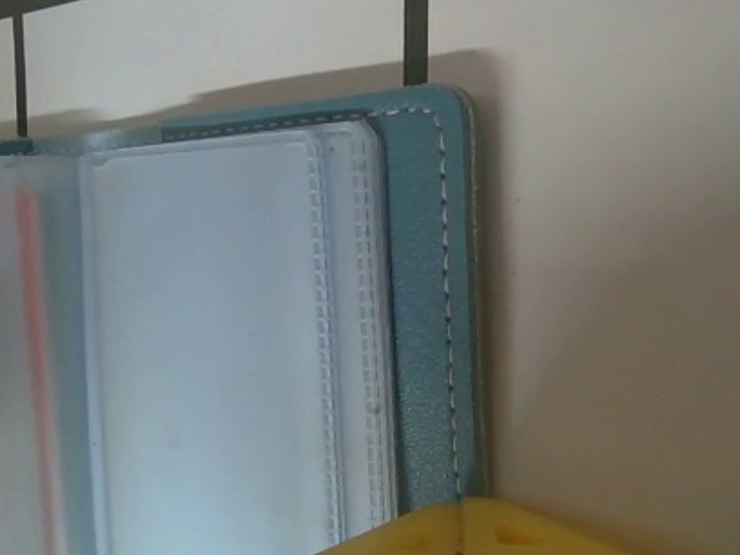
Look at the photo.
- i need the depth for point (612, 26)
Roughly is fine. Reply in plain English.
- In this image, the depth of point (612, 26) is roughly 0.08m.
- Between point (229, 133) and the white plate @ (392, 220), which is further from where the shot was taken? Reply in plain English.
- No white plate in view, so I can't say.
- Report the depth value at point (131, 419). Roughly is fine. Reply in plain English.
- The camera is separated from point (131, 419) by 0.13m.
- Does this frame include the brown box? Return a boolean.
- False
- So how far is the card holder @ (421, 287) from point (735, 223)? Roughly is fine. Reply in plain English.
- Measured in 3D, the distance from the card holder @ (421, 287) to point (735, 223) is 0.04m.
